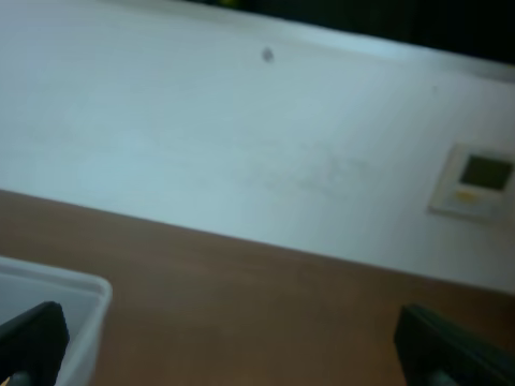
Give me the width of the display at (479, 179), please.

around 2.1 inches

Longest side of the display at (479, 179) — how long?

around 3.0 inches

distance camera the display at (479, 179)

around 23.6 inches

